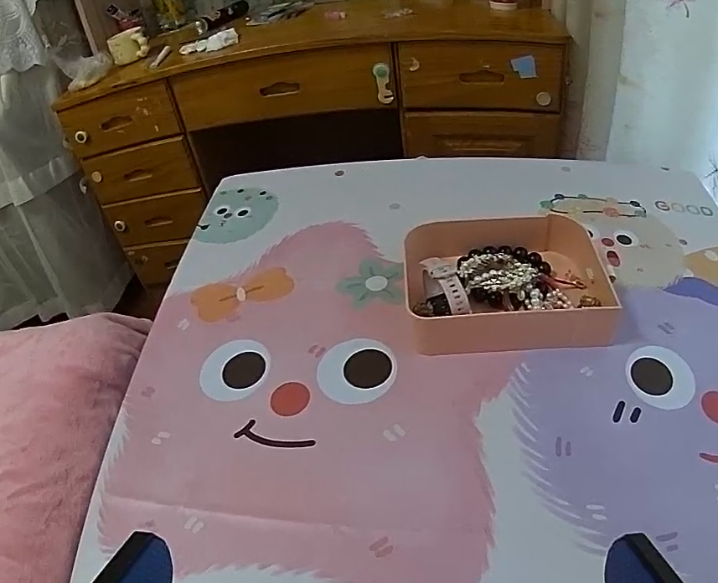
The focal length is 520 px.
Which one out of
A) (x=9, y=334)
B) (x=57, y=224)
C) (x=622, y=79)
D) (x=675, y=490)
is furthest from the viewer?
(x=57, y=224)

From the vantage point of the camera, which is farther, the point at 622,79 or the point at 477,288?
the point at 622,79

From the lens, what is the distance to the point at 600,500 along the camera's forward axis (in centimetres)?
31.8

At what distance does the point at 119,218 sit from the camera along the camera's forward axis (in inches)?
52.41

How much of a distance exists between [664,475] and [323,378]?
291 millimetres

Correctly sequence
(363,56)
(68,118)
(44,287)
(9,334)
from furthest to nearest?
(44,287), (68,118), (363,56), (9,334)

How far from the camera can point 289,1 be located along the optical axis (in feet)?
4.531

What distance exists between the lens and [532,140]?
3.481ft

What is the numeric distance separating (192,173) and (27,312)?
0.798 m

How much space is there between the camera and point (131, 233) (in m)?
1.367

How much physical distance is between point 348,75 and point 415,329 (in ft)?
2.523

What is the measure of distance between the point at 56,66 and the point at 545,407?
1419mm

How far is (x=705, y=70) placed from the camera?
21.07 inches

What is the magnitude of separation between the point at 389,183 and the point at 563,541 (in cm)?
46.8

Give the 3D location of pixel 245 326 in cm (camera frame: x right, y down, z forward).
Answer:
(-11.0, 3.2, 49.5)

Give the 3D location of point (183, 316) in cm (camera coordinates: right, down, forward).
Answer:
(-18.5, 2.1, 52.1)

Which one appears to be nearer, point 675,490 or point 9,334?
point 675,490

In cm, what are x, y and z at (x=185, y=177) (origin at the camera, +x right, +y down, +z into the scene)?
(-43.1, -29.8, 123.0)

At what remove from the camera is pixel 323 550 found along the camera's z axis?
0.325 meters

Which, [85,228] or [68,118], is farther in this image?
[85,228]

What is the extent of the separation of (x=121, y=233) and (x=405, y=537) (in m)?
1.314

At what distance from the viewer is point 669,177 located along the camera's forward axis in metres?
0.604

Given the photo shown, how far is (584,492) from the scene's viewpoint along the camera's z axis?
0.325 m
